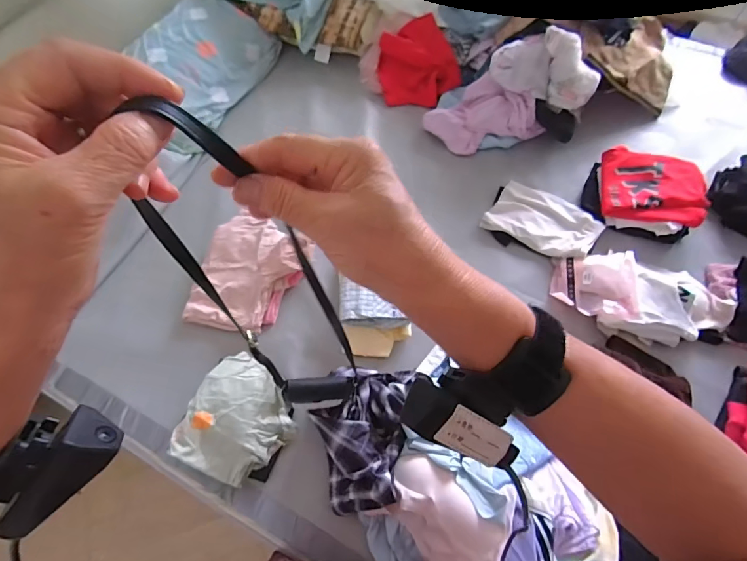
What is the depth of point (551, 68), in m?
1.018
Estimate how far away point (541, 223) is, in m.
1.016
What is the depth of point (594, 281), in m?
0.920
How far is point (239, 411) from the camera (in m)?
0.799
